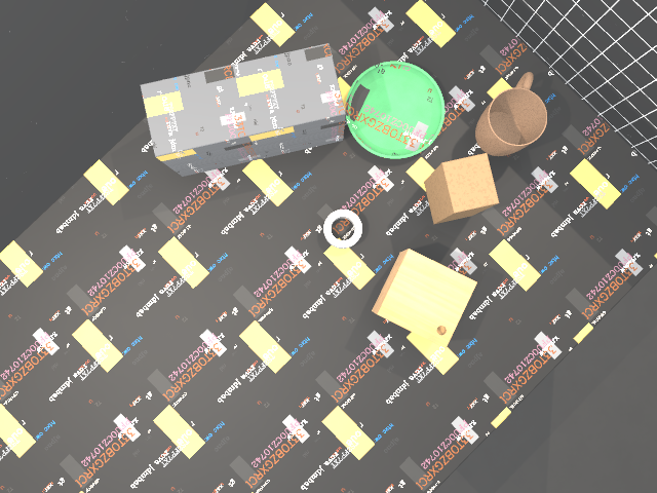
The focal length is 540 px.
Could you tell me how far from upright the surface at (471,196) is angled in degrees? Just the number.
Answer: 90
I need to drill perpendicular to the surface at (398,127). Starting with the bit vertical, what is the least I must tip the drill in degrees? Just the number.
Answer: 0
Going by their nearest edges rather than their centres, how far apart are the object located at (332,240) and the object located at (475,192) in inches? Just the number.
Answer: 3.8
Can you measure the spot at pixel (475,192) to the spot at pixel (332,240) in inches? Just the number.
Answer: 7.8
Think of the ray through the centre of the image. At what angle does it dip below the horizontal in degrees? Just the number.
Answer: 86
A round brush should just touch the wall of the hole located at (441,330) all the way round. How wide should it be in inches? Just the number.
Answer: 0.4
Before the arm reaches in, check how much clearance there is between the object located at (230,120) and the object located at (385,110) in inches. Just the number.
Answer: 0.4
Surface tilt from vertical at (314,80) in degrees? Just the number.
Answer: 90
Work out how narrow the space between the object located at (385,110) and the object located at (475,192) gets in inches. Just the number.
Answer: 1.4
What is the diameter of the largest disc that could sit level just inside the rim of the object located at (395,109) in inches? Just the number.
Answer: 5.0
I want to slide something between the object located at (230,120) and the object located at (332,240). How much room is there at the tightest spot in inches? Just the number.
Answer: 3.7
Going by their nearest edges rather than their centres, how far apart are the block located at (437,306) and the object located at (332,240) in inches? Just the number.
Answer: 2.3
